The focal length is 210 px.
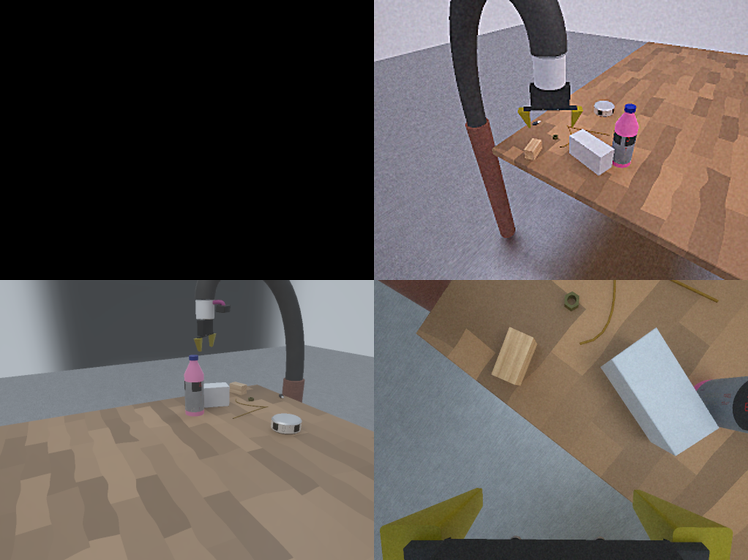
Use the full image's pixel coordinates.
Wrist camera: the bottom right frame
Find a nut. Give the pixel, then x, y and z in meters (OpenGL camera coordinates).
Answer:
(571,296), at (0.014, 0.168, -0.288)

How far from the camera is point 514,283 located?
29.3 cm

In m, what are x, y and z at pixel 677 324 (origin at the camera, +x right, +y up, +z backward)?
(0.163, 0.134, -0.297)

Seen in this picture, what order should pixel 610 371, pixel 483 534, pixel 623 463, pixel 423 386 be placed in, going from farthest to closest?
1. pixel 483 534
2. pixel 423 386
3. pixel 623 463
4. pixel 610 371

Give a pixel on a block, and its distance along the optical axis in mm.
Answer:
[514,356], 270 mm

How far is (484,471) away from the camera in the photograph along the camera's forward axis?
1104mm

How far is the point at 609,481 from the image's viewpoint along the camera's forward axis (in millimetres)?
328

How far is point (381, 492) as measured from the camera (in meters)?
1.126

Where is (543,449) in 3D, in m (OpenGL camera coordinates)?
(-0.088, -0.152, -1.084)

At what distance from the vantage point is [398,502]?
113.3cm

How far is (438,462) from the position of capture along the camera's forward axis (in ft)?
3.612

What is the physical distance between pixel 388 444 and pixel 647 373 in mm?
1317

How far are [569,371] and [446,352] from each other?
0.596ft

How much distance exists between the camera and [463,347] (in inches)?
12.00

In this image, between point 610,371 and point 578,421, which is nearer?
point 610,371

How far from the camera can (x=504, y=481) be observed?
110.9 centimetres

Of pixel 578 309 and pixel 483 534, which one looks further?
pixel 483 534

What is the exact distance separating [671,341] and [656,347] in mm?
93

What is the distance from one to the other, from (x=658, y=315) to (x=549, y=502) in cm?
103.1
